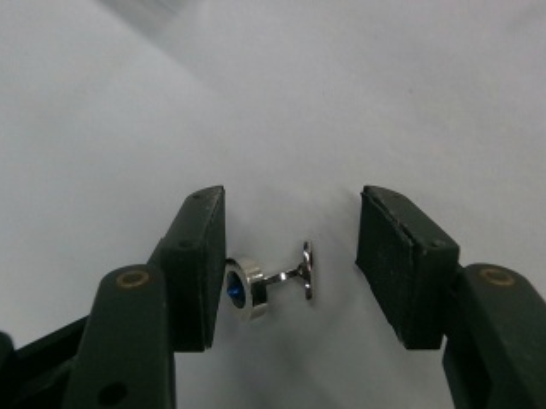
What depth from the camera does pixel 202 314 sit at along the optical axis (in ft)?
0.238

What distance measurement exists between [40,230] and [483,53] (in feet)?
0.499

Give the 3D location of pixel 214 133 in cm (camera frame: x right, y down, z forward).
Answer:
(-1.9, -2.3, 11.9)

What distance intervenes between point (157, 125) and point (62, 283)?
6.0 cm

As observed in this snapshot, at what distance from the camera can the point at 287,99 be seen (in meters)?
0.117

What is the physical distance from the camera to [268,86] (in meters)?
0.118

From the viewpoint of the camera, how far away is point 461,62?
0.370 feet

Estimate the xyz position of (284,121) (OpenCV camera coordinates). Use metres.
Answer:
(0.003, -0.026, 0.117)

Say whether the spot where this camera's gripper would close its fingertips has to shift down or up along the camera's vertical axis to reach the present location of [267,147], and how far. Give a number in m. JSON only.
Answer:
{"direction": "up", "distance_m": 0.024}

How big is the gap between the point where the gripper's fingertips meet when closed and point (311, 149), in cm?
2.4

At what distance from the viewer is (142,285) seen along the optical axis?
0.222 ft

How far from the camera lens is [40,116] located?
0.410 ft

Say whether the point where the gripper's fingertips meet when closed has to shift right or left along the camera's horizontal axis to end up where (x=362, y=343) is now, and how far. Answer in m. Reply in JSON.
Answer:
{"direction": "right", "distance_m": 0.018}

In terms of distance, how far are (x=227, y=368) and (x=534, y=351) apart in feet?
0.280

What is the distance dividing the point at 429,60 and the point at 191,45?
76 mm

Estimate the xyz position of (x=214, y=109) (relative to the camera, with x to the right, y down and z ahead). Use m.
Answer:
(-0.019, -0.030, 0.119)

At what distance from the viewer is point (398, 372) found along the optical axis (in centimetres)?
10.7

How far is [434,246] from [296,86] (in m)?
0.071

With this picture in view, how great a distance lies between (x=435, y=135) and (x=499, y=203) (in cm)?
2.7

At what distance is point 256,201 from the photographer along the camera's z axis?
0.116 metres

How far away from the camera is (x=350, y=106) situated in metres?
0.115

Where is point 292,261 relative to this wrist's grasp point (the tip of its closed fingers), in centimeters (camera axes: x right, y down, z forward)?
(-0.3, 1.1, 0.0)
